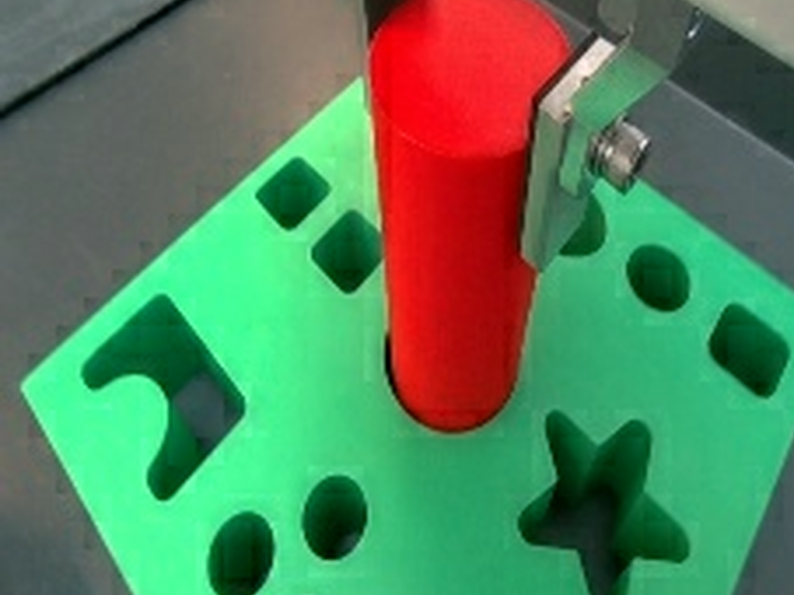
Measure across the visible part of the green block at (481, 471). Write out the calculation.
Actual size ≈ 24.6 cm
Opposite edges: (92, 319), (740, 573)
Apparent size = √((740 − 92)² + (573 − 319)²) = 696 px
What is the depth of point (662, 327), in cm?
21.5
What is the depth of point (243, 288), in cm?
22.3
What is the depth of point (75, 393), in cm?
20.2
